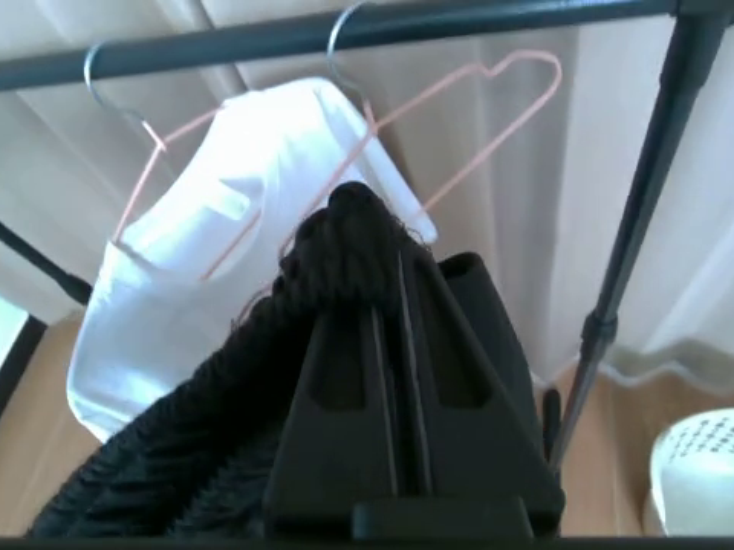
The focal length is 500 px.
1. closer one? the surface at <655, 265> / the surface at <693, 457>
the surface at <655, 265>
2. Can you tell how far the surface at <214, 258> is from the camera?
approx. 19.1 inches
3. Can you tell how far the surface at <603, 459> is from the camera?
approx. 46.9 inches
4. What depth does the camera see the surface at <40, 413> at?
approx. 62.8 inches
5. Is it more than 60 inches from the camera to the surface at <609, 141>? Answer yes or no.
no
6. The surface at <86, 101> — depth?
approx. 28.4 inches
